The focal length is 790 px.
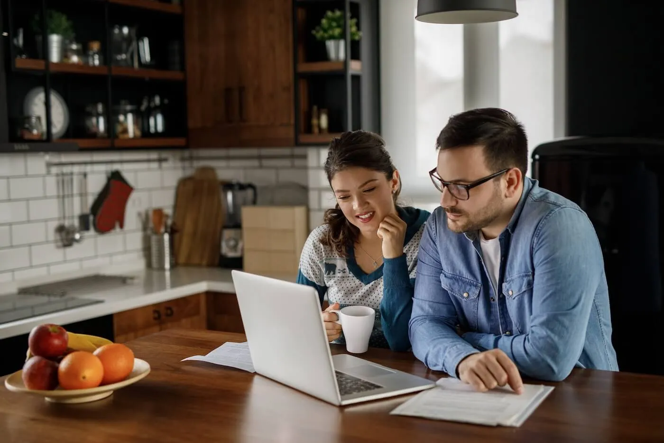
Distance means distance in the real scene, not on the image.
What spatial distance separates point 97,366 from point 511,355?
901mm

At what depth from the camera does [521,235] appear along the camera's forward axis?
1.89 meters

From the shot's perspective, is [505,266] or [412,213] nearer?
[505,266]

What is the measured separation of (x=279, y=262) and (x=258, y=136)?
65cm

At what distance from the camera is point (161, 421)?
156 cm

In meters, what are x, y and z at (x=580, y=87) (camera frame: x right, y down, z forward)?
(1.03, -0.55, 3.27)

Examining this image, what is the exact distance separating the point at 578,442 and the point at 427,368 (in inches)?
21.4

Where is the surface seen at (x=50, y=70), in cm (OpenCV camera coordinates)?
(-125, -67, 352)

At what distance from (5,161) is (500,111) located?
2.55 metres

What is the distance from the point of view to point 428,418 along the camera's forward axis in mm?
1509

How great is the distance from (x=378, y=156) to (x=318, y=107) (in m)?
1.75

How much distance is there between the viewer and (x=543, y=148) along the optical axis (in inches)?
118

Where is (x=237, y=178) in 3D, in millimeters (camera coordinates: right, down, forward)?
(-538, -245, 4492)

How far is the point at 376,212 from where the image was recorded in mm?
2314

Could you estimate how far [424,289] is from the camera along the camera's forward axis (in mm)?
2084

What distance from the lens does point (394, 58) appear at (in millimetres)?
4016

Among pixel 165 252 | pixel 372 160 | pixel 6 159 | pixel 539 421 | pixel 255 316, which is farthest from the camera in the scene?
pixel 165 252

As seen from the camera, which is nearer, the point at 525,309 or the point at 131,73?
the point at 525,309

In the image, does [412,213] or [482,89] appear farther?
[482,89]

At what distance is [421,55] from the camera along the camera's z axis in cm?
396

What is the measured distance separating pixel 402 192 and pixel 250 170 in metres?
0.93

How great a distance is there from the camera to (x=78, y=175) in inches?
157

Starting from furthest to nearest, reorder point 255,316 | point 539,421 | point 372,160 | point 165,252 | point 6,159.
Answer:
point 165,252, point 6,159, point 372,160, point 255,316, point 539,421
